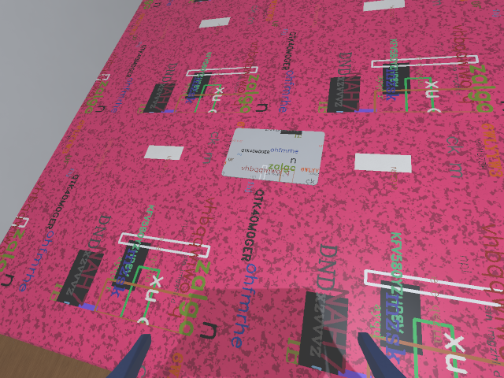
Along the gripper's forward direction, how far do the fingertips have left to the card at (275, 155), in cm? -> Approx. 15.8 centimetres
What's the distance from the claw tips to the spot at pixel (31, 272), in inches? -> Approx. 9.9 inches
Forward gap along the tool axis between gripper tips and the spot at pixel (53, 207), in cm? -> Approx. 18.2 centimetres
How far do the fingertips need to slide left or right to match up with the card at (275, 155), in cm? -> Right by 2.0 centimetres
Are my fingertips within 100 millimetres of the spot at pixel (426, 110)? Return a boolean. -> False
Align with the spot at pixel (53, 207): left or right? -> Left
